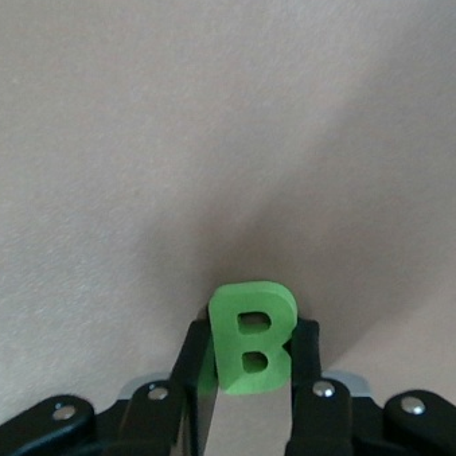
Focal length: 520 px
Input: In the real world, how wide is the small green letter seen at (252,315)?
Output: The small green letter seen at (252,315): about 0.022 m.
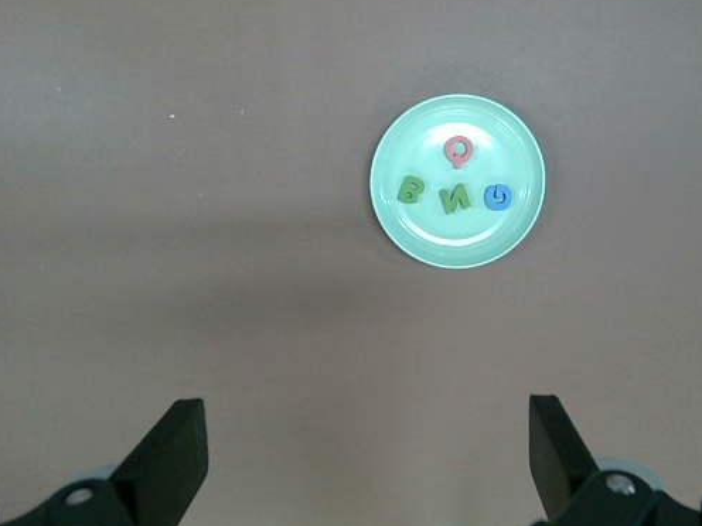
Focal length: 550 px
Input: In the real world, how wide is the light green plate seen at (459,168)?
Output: The light green plate seen at (459,168): about 0.198 m.
